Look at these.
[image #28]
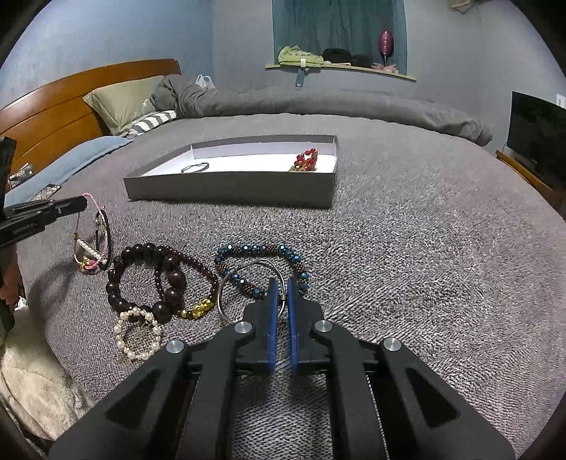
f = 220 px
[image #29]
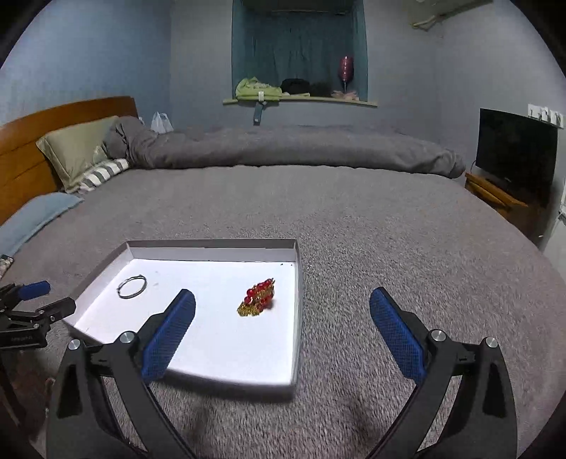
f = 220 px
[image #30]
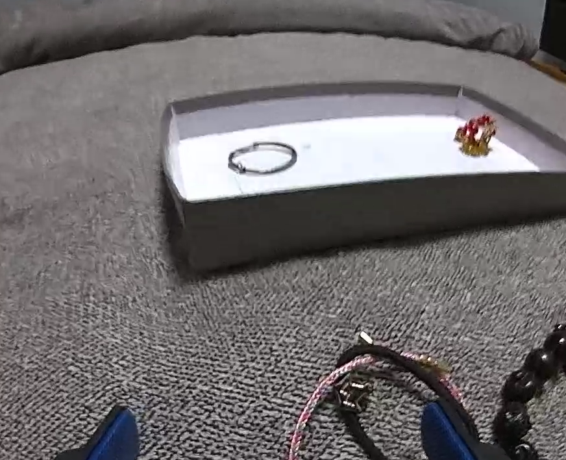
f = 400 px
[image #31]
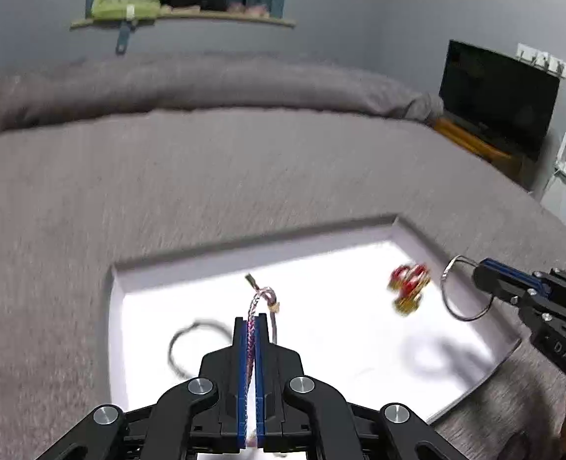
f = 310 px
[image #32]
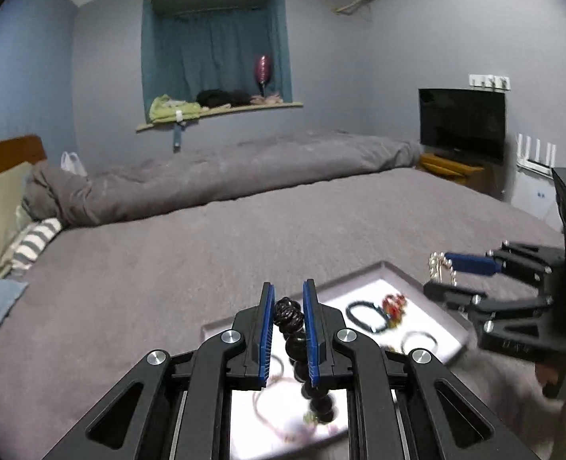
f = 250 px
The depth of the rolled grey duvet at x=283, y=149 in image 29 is 0.768 m.
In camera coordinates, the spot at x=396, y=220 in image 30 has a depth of 0.191 m.
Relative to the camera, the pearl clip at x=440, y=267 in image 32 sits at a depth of 0.185 m.
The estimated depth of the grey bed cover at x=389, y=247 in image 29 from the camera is 0.316 m.
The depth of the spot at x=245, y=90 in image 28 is 0.953 m.
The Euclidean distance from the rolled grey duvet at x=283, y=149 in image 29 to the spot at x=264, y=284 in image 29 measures 0.653 m.
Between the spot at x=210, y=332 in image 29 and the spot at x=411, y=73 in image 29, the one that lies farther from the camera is the spot at x=411, y=73 in image 29.
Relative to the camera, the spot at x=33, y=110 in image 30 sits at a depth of 0.438 m.
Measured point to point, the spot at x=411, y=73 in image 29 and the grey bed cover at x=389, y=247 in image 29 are 2.455 m apart.
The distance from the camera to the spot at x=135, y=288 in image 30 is 0.171 m.
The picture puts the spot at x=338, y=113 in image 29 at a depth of 1.970 m.
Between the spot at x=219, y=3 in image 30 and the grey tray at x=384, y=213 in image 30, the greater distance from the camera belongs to the spot at x=219, y=3 in image 30.
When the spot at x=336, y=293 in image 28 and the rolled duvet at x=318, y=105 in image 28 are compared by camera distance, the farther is the rolled duvet at x=318, y=105 in image 28.
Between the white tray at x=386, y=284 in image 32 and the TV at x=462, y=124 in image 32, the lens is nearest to the white tray.
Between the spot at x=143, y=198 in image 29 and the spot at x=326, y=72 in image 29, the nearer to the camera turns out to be the spot at x=143, y=198 in image 29.
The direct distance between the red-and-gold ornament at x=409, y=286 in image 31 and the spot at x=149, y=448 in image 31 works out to 0.250 m.
